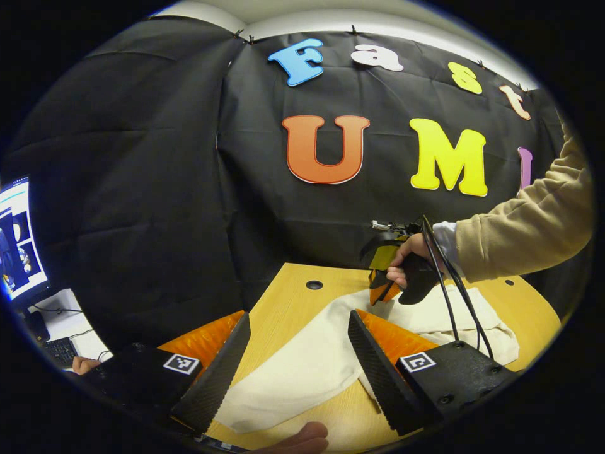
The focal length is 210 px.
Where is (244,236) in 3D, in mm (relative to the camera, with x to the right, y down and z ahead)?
(-240, 45, 805)

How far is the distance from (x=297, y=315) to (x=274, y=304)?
2.96 inches

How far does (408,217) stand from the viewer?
63.1 cm

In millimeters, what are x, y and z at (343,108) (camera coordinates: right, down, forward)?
(149, -495, 614)

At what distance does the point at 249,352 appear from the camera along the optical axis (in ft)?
1.009

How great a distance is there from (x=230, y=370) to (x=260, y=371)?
258mm

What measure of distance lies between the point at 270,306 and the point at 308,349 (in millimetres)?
194

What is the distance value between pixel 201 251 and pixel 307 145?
598 millimetres

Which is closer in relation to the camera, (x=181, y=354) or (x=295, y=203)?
(x=181, y=354)

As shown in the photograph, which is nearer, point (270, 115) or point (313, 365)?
point (313, 365)

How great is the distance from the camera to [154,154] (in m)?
0.499

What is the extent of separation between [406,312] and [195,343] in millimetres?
515

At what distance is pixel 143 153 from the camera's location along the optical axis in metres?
0.465

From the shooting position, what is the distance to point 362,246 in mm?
697

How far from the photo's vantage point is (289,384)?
0.756ft

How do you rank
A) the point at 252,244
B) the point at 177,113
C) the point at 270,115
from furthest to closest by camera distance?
the point at 252,244 > the point at 270,115 > the point at 177,113

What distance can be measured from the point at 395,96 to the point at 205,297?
1178 millimetres

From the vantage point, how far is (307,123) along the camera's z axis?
0.655 meters

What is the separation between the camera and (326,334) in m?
0.367

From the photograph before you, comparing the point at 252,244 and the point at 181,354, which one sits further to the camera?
the point at 252,244

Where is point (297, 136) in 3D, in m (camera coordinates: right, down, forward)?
(-0.019, -0.377, 0.673)

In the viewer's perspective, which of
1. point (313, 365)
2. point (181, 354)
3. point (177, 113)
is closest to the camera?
point (181, 354)

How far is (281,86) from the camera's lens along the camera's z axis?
642mm
